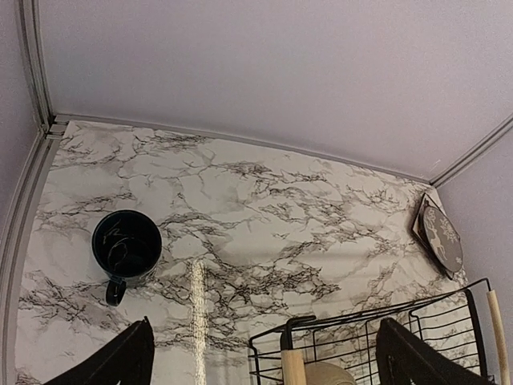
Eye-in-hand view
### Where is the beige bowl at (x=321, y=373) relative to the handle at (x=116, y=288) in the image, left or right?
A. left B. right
B

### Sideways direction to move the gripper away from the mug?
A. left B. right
B

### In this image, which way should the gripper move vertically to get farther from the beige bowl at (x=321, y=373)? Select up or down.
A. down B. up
B

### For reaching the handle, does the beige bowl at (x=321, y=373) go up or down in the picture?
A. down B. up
B

